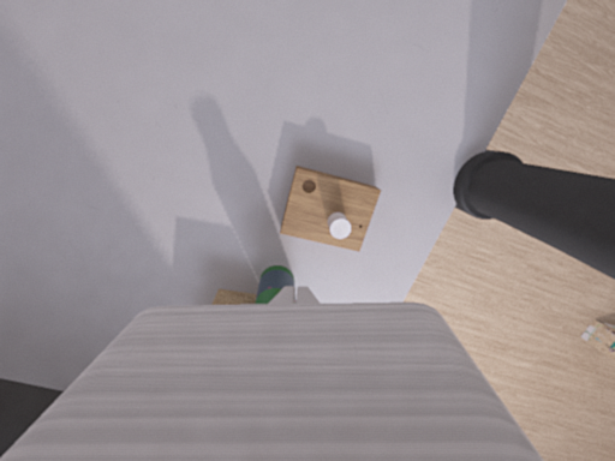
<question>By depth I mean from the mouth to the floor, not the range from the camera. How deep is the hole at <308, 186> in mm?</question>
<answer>9 mm</answer>
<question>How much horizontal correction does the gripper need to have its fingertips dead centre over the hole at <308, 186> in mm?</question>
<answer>22 mm</answer>
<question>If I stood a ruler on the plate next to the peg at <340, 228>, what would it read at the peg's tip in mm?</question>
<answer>28 mm</answer>
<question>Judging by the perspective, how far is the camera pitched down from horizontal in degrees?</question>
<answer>70°</answer>
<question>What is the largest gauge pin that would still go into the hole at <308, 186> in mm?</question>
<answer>17 mm</answer>
